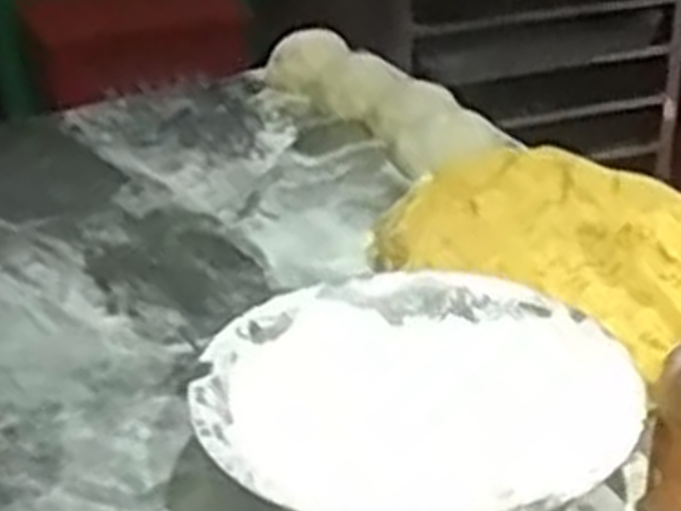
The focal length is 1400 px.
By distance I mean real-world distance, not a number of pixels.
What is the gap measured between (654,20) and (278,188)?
1022mm

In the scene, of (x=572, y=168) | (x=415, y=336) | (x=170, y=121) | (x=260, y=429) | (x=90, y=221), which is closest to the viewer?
(x=260, y=429)

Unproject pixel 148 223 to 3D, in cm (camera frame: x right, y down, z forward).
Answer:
(-16.9, -2.8, 126.0)

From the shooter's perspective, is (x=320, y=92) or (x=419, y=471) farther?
(x=320, y=92)

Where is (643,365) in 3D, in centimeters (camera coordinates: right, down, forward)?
(21.4, 7.8, 97.5)

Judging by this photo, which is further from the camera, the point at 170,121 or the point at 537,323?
the point at 170,121

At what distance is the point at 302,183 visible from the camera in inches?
52.02

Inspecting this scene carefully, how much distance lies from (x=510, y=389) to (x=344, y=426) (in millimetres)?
119

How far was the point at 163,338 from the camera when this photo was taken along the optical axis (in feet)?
3.54

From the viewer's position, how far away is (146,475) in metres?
0.92

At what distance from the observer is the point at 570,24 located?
2.10 m

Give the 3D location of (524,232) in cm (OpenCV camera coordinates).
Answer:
(14.7, -1.8, 111.1)

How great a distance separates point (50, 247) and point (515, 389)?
450mm

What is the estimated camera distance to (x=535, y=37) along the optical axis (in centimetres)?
209.7

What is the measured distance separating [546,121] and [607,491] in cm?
135.6

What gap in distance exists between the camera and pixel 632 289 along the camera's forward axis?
1.03 metres

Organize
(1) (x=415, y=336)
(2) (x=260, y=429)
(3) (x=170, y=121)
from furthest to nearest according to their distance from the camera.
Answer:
(3) (x=170, y=121)
(1) (x=415, y=336)
(2) (x=260, y=429)

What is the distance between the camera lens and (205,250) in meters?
1.22

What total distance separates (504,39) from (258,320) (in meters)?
1.23

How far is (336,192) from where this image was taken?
1311 mm

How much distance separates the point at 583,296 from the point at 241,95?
59.9 cm

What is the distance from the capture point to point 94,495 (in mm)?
915
